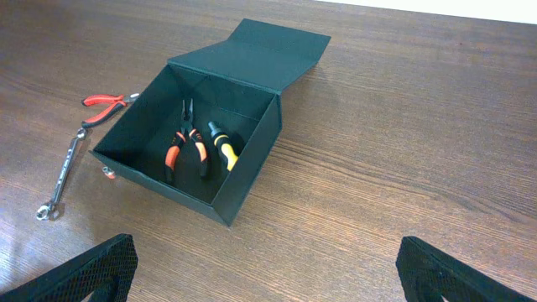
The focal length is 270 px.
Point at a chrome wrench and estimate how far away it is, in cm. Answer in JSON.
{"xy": [47, 209], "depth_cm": 41.1}
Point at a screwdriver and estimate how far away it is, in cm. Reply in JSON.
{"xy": [221, 138], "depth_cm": 41.6}
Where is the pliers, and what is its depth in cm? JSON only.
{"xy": [187, 130], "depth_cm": 45.0}
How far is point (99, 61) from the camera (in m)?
0.585
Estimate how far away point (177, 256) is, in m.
0.362
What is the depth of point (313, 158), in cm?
41.6
